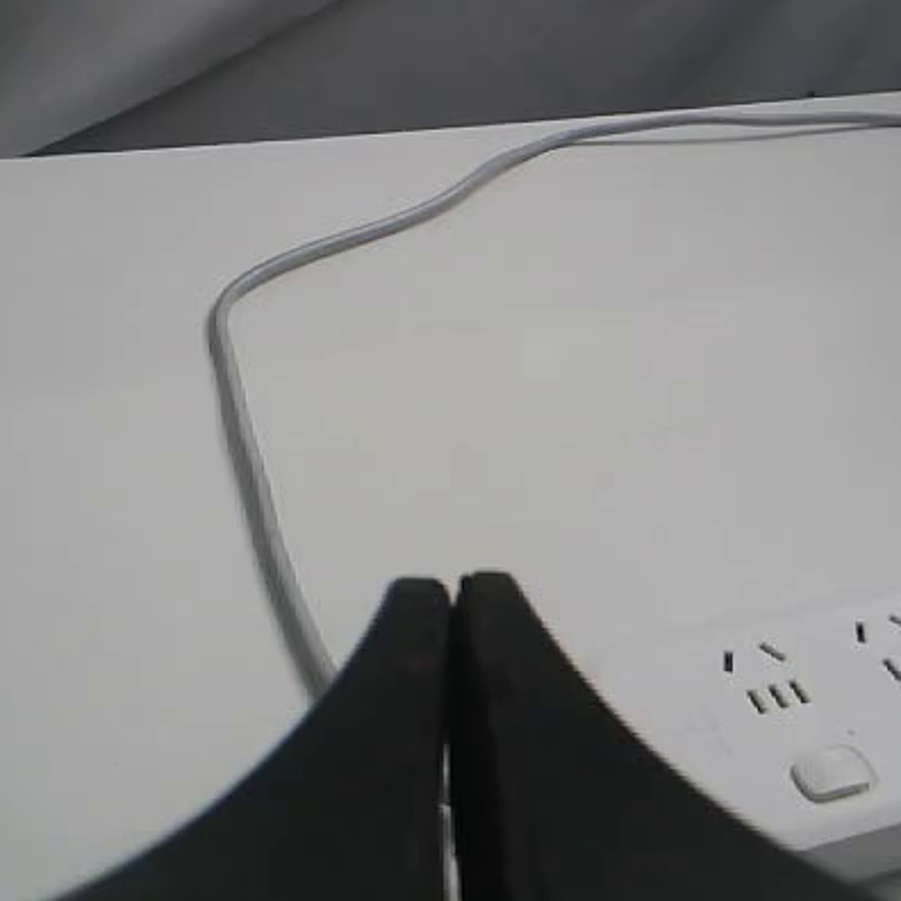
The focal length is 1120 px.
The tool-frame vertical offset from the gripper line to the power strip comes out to 11cm down.
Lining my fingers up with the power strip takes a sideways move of 11cm to the right.
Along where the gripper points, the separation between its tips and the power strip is 14cm.
